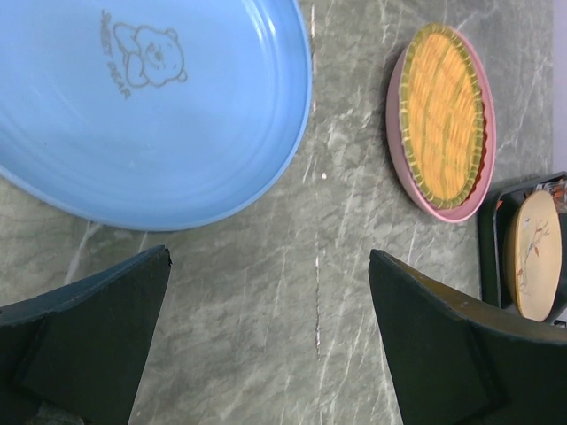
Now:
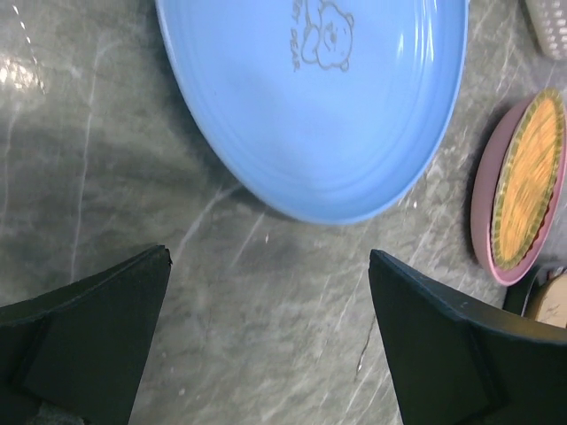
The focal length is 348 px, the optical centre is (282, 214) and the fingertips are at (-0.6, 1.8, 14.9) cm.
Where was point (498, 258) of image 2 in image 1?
[432, 200]
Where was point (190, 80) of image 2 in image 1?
out of view
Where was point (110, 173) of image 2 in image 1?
out of view
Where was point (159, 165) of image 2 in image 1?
[15, 222]
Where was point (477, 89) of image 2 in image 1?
[358, 48]
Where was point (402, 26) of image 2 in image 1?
[235, 19]
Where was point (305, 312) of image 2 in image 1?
[230, 308]
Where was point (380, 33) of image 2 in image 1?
[212, 34]
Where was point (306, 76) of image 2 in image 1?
[141, 99]
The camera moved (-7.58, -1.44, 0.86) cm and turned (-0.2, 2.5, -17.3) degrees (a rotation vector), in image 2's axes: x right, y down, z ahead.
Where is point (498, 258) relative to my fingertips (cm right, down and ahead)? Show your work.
Same point in image 1: (432, 200)
Lens distortion: small
Without the rotation = (432, 200) rotated by (0.2, -2.5, 17.3) degrees = (412, 241)
Parallax in x = 412 - 498 = -86 px
Pixels from centre = 412 - 282 = 130 px
Depth = (focal length * move right - pixels from centre * move ahead) / parallax = (348 * (-7.58) - 130 * 0.86) / (-86) = (-2637.84 - 111.8) / (-86) = -2749.64 / (-86) = 32.0 cm
Right of the camera: about 20.1 cm
Down from the camera: about 4.0 cm
Offset = (right, down, depth) - fingertips = (20.1, 4.0, 32.0) - (-0.6, 1.8, 14.9) = (20.7, 2.2, 17.1) cm
Between the fingers? no
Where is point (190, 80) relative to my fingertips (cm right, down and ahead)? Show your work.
Same point in image 1: out of view, so can't triangulate
Estimated depth: about 13.2 cm
Right of the camera = (x - centre x) * depth / focal length = (190 - 282) * 13.2 / 348 = -3.5 cm
Down from the camera = (y - centre y) * depth / focal length = (80 - 214) * 13.2 / 348 = -5.1 cm
Offset = (right, down, depth) - fingertips = (-3.5, -5.1, 13.2) - (-0.6, 1.8, 14.9) = (-2.9, -6.9, -1.7) cm
Between the fingers? no
